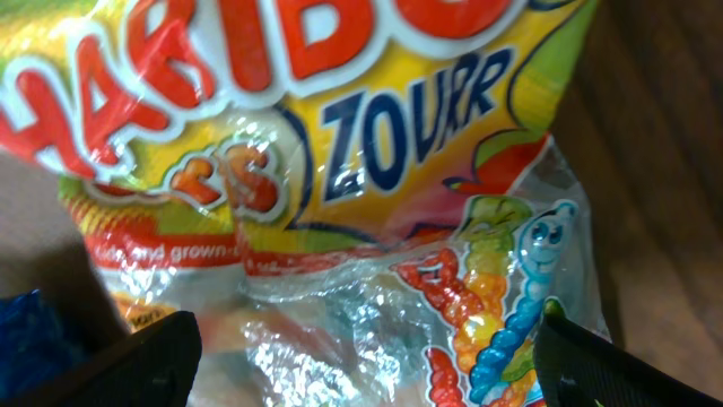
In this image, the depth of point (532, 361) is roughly 3.6 inches.
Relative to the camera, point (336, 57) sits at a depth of 2.4 inches.
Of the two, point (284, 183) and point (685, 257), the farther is point (685, 257).
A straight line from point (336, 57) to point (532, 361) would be 3.3 inches long.
